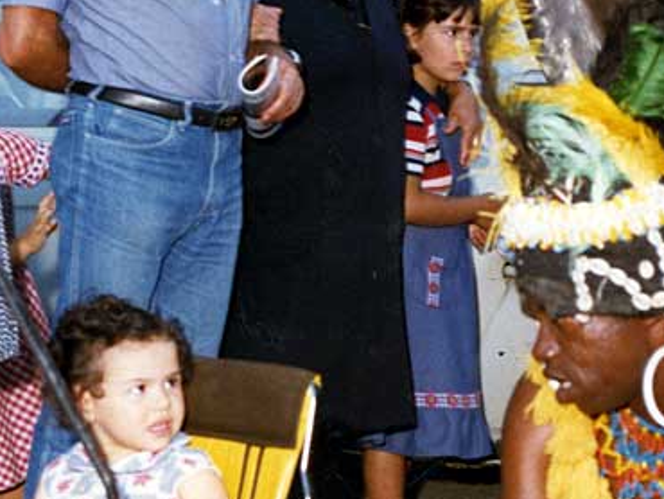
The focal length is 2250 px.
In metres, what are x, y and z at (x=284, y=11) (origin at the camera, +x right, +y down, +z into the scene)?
(-0.13, -0.65, 6.23)

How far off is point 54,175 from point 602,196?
8.01 ft

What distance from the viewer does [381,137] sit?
20.7 ft

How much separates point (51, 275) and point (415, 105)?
1399mm

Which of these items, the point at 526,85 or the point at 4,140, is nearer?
the point at 526,85

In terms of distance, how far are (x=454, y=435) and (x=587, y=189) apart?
324 centimetres

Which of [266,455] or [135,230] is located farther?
[135,230]

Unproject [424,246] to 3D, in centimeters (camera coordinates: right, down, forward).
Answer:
(27, -1, 666)

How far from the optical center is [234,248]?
19.0 ft

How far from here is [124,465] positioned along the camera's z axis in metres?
4.38

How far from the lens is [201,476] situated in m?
4.28

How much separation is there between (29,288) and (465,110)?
1.58m

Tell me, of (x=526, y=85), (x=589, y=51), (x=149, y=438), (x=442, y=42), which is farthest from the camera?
(x=442, y=42)

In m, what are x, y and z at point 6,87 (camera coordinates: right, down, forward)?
(-1.06, -0.53, 7.42)

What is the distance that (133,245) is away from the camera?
550cm

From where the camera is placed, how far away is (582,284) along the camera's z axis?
134 inches

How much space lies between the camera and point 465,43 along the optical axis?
685 centimetres

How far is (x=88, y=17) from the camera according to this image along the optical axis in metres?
5.52

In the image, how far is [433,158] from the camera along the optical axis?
6.61 metres

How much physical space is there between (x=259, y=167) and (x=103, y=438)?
1864 mm

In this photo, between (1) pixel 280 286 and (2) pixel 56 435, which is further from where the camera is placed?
(1) pixel 280 286

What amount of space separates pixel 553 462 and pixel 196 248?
86.5 inches

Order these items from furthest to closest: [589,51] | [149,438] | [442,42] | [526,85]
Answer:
[442,42] → [589,51] → [149,438] → [526,85]
